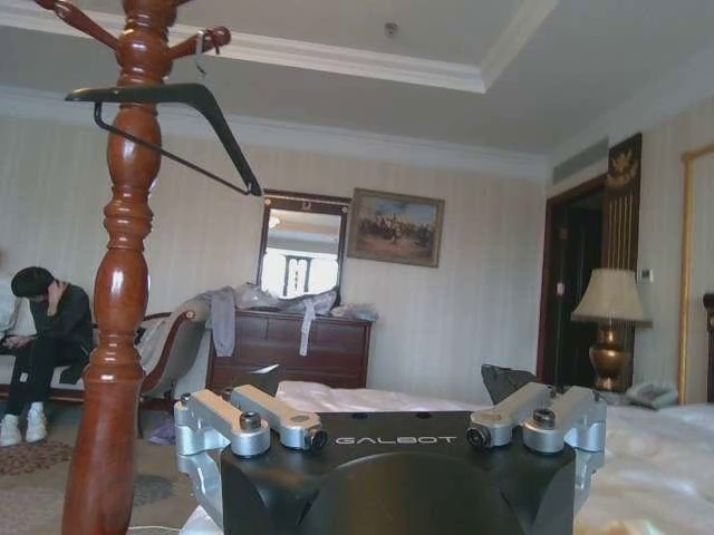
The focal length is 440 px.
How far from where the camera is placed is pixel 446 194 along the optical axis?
12.910ft

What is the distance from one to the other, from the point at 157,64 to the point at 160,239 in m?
3.21

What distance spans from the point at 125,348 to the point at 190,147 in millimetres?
3438

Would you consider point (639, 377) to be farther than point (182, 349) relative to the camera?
No

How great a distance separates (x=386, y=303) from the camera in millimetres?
3807

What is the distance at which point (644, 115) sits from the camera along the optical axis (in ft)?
9.33

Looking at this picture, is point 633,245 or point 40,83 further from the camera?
point 40,83

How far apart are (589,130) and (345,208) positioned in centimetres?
201.8

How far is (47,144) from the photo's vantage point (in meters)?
3.62

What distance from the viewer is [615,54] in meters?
2.46

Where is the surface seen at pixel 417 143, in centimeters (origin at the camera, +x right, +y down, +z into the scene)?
(51.8, -116.6, 393.7)

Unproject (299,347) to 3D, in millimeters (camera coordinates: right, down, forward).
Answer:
(-443, 545, 3222)

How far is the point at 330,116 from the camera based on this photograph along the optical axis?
11.812ft

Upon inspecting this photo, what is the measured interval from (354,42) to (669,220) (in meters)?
2.19

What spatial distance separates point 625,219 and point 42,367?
12.764 feet

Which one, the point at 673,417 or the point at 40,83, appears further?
the point at 40,83

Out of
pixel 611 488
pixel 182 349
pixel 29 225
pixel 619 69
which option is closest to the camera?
pixel 611 488

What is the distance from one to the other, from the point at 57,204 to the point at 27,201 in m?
0.24

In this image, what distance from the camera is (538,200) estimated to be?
4012mm

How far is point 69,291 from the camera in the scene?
3.11 meters

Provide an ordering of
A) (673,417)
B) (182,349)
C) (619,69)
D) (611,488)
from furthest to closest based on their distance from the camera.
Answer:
(182,349) > (619,69) > (673,417) > (611,488)

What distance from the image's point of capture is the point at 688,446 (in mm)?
1150

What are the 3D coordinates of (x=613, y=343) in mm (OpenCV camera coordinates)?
(1492, 419, 2575)
